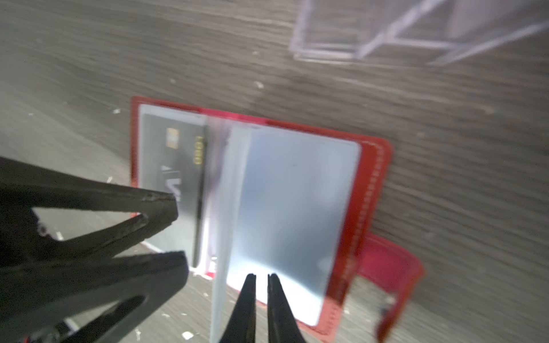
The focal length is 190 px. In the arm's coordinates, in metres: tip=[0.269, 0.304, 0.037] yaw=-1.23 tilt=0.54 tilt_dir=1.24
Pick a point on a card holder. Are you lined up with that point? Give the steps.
Card holder: pixel (374, 184)
Going straight down, the gripper lands at: (273, 263)
Error right in the image ≈ 0.048 m
Error up in the image ≈ 0.046 m
Image right, in the arm's axes = (cos(yaw), sin(yaw)) = (cos(-1.23), sin(-1.23)) = (0.334, -0.942)
Image up, in the arm's axes = (-sin(yaw), cos(yaw)) = (0.942, 0.334)
Move = error right × image right + error up × image up = 0.048 × (0.334, -0.942) + 0.046 × (0.942, 0.334) = (0.059, -0.030) m
New position = tip + move = (0.269, 0.304) + (0.059, -0.030) = (0.328, 0.274) m
Distance to move = √(0.059² + (-0.030)²) = 0.066 m
Lined up (within 0.02 m)? 0.066 ≥ 0.02, so no
